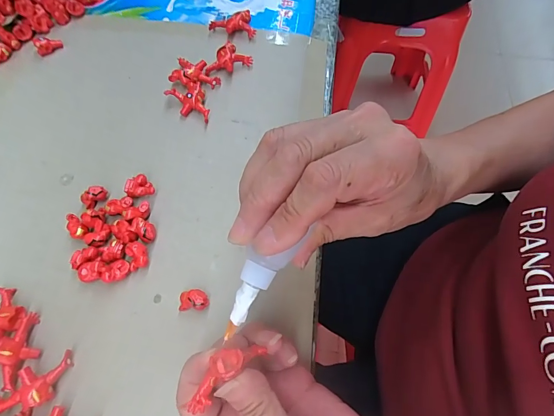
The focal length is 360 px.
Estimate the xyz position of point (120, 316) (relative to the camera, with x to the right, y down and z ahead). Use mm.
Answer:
(-112, 78, 257)

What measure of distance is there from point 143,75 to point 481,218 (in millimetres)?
344

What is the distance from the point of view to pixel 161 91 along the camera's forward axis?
34.5 centimetres

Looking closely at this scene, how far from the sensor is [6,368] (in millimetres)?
231

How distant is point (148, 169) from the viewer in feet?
1.014

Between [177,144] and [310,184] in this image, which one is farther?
[177,144]

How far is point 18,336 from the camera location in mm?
238

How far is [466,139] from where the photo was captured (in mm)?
275

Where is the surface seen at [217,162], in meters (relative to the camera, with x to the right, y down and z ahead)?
(-0.052, -0.040, 0.316)

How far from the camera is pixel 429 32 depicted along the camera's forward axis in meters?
0.851

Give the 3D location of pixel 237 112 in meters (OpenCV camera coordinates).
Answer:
(-0.037, -0.090, 0.341)

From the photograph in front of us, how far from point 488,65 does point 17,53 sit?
1630 millimetres

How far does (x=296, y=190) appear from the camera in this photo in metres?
0.162

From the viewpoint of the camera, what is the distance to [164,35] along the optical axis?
0.388 meters

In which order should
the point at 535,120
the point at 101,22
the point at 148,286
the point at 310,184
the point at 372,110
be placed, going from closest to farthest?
the point at 310,184
the point at 372,110
the point at 148,286
the point at 535,120
the point at 101,22

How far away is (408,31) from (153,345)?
0.873 metres

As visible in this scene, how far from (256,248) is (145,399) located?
144 mm

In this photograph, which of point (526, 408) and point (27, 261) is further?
point (27, 261)

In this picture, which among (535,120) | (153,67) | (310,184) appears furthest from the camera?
(153,67)

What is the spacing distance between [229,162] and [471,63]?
153.0 centimetres

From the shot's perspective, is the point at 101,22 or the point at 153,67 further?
the point at 101,22

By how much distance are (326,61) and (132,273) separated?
0.949 feet

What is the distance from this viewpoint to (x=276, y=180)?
0.547ft
